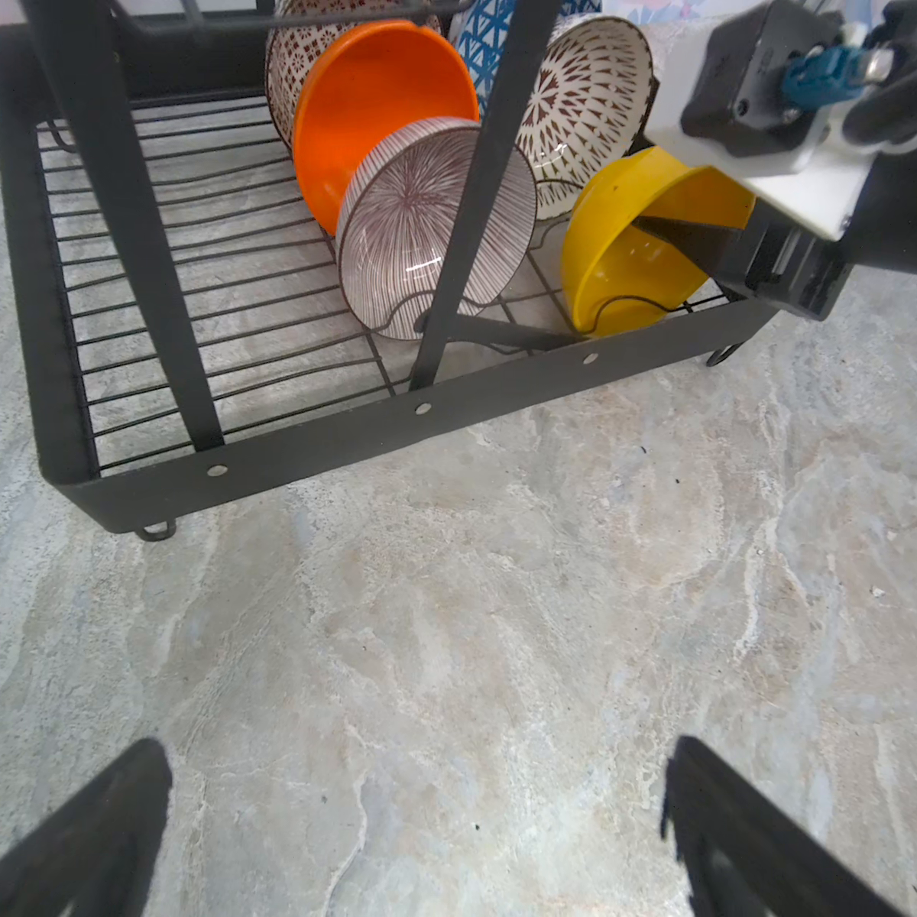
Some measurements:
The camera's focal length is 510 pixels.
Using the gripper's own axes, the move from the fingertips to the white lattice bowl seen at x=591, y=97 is 0.126 m to the right, 0.144 m up and 0.369 m forward.
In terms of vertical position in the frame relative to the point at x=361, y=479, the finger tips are further down.
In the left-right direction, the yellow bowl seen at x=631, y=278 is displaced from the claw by 0.144 m to the right.
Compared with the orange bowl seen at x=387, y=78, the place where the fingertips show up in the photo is lower.
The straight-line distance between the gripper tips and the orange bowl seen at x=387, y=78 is 0.321 m.
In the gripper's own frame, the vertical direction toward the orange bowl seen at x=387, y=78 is up.
